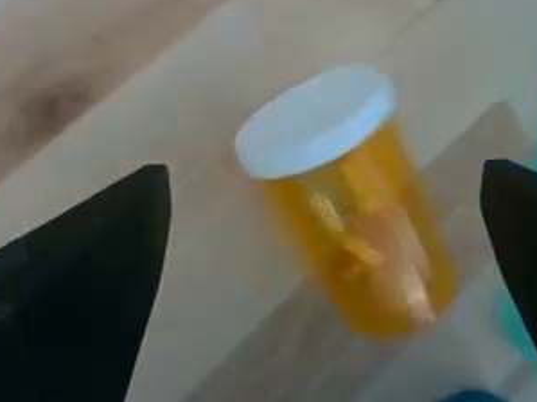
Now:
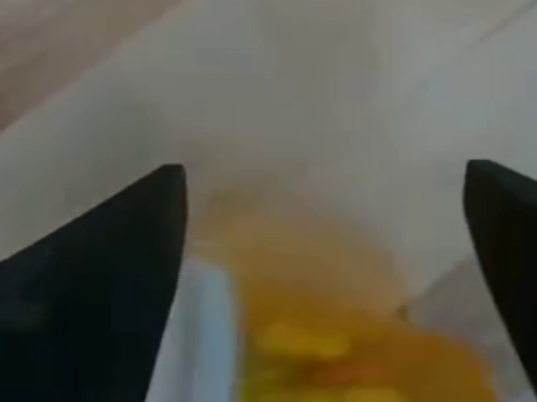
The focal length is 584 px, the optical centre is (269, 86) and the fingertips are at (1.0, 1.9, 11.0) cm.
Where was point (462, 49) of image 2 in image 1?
[387, 40]
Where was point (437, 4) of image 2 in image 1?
[368, 11]
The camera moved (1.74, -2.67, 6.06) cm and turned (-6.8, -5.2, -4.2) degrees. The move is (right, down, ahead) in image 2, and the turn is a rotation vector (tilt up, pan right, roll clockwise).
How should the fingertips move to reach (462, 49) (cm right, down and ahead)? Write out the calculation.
In image 1: (387, 40)
Lens distortion: small
Without the rotation = (387, 40) rotated by (6.8, 5.2, 4.2) degrees = (452, -21)
Parallax in y = -21 − 49 = -70 px
Pixels from centre = -21 − 86 = -107 px
Depth = (focal length × move down − pixels from centre × move ahead) / parallax = (584 × (-2.67) − (-107) × 6.06) / (-70) = (-1559.28 − (-648.42)) / (-70) = -910.86 / (-70) = 13.0 cm
Right of the camera = (x − centre x) × depth / focal length = (462 − 269) × 13.0 / 584 = 4.3 cm
Down from the camera = (y − centre y) × depth / focal length = (49 − 86) × 13.0 / 584 = -0.8 cm
From the fingertips = (right, down, depth) − fingertips = (4.3, -0.8, 13.0) − (1.0, 1.9, 11.0) = (3.3, -2.7, 2.0) cm
Would closing now pinch that exact spot? no
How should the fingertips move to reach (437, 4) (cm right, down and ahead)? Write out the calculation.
In image 1: (368, 11)
Lens distortion: small
Without the rotation = (368, 11) rotated by (6.8, 5.2, 4.2) degrees = (435, -53)
Parallax in y = -53 − 4 = -57 px
Pixels from centre = -53 − 86 = -139 px
Depth = (focal length × move down − pixels from centre × move ahead) / parallax = (584 × (-2.67) − (-139) × 6.06) / (-57) = (-1559.28 − (-842.34)) / (-57) = -716.94 / (-57) = 12.6 cm
Right of the camera = (x − centre x) × depth / focal length = (437 − 269) × 12.6 / 584 = 3.6 cm
Down from the camera = (y − centre y) × depth / focal length = (4 − 86) × 12.6 / 584 = -1.8 cm
From the fingertips = (right, down, depth) − fingertips = (3.6, -1.8, 12.6) − (1.0, 1.9, 11.0) = (2.6, -3.7, 1.6) cm
Would closing now pinch that exact spot? no
